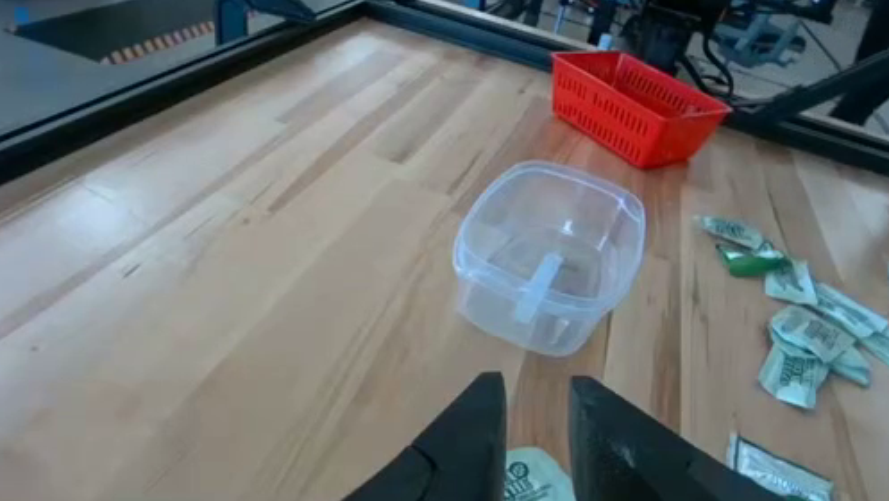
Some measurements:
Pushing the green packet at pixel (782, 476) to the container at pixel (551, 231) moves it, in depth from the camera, farther
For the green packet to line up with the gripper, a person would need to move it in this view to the left.
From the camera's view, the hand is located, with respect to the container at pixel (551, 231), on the left.
